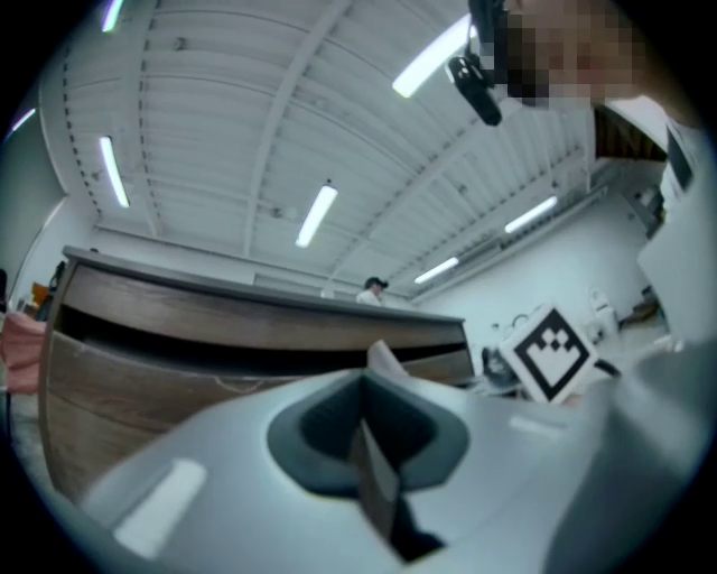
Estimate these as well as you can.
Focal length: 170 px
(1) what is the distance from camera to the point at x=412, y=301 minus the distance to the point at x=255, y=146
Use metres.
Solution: 3.88 meters
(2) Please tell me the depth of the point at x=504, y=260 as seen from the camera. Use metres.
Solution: 3.40 meters
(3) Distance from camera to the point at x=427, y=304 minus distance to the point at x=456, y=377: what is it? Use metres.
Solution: 4.77 meters
